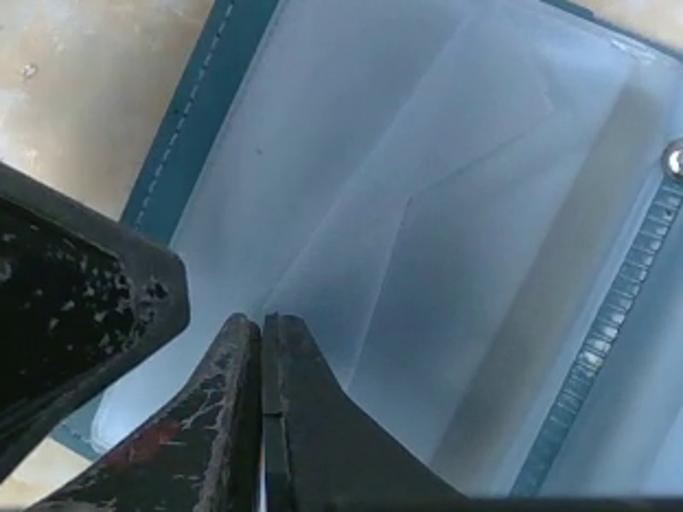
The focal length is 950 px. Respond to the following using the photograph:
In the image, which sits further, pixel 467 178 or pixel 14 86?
pixel 14 86

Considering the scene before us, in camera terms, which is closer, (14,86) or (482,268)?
(482,268)

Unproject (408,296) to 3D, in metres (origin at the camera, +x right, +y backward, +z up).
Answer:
(0.010, -0.154, -0.006)

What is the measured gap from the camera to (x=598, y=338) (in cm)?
14.8

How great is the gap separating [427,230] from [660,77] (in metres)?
0.043

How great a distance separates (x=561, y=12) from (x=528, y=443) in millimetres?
68

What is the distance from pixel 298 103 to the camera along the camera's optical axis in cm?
15.8

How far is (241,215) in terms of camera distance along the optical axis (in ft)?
0.526

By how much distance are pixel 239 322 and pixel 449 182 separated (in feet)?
0.132

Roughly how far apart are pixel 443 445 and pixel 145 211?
6.4cm

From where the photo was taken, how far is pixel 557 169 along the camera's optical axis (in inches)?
5.85

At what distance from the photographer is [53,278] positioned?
0.383 ft

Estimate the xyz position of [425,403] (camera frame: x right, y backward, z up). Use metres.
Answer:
(0.013, -0.153, -0.023)

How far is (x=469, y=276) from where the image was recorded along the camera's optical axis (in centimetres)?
15.2

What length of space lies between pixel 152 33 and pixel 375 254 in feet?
0.188

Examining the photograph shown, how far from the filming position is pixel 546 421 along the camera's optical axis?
150 millimetres

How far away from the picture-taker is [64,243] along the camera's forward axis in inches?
4.62

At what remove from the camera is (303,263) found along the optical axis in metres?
0.157

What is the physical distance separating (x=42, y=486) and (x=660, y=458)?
0.105 m

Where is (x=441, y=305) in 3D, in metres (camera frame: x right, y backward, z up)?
(0.016, -0.153, -0.008)
